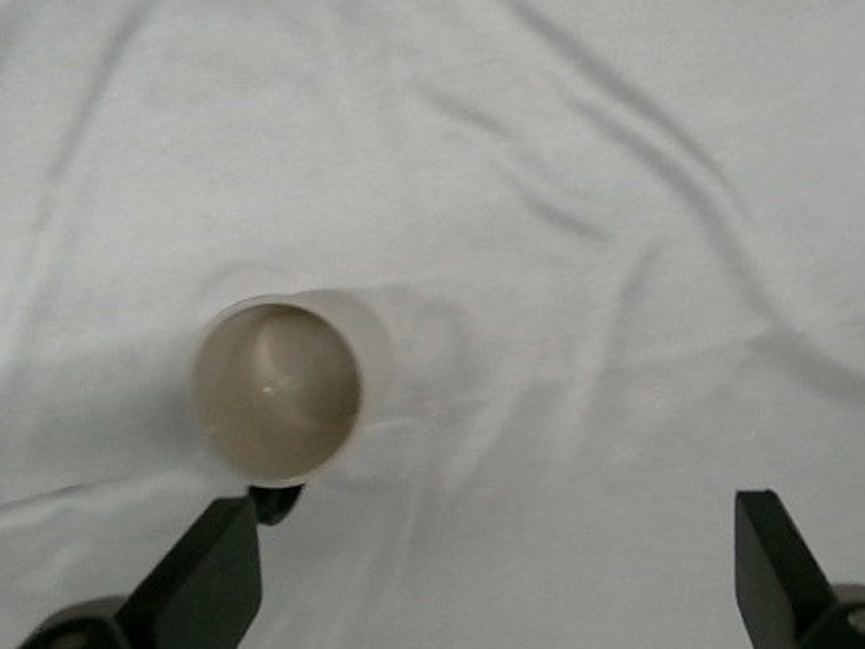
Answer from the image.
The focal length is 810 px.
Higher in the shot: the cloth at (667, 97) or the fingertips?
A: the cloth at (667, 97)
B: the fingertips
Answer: A
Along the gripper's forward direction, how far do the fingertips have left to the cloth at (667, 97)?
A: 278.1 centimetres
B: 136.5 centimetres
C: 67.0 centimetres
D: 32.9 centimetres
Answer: D
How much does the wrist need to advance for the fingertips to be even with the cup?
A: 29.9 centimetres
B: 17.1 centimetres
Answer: A
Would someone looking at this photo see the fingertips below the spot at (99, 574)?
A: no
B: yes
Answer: A
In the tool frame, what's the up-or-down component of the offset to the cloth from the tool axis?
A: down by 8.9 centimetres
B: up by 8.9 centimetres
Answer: B
